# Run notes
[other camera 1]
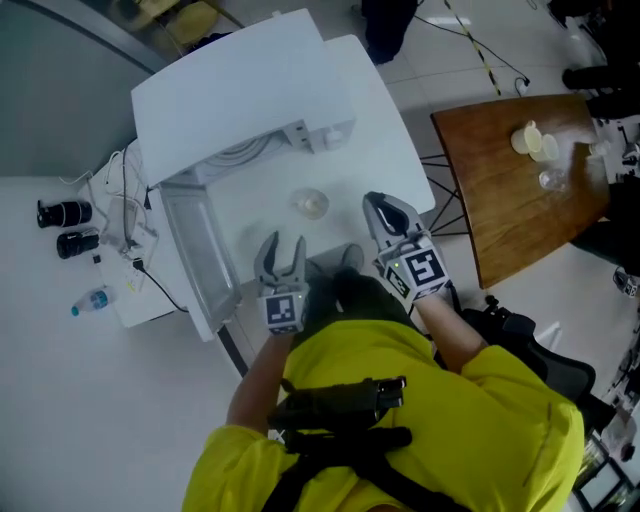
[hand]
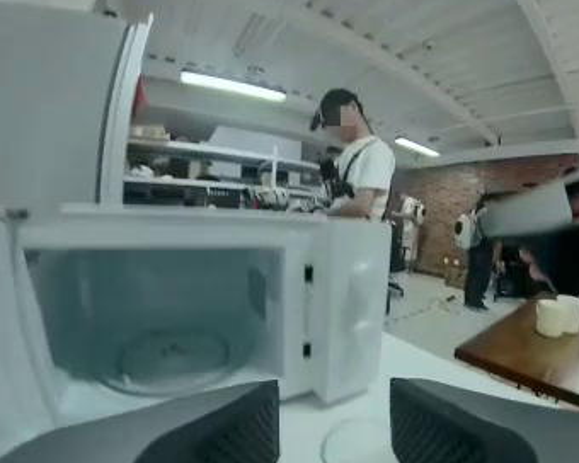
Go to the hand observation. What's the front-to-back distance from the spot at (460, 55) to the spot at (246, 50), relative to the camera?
0.67 metres.
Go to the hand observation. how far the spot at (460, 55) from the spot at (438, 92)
0.72 metres.
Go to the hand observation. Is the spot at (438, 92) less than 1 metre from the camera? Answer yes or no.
No.
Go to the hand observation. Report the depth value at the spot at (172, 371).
0.34 metres.
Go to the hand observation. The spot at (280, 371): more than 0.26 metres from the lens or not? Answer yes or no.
Yes.
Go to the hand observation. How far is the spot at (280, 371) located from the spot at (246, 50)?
3.42 metres.
